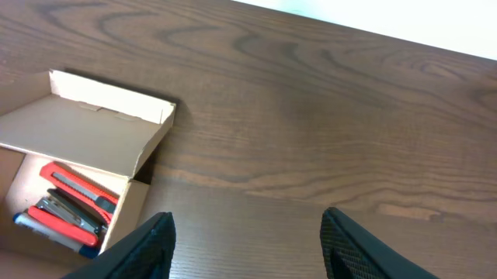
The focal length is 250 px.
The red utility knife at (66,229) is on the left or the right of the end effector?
Left.
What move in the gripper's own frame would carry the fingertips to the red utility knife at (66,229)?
Left: 24.6 cm, down: 18.2 cm and forward: 18.4 cm.
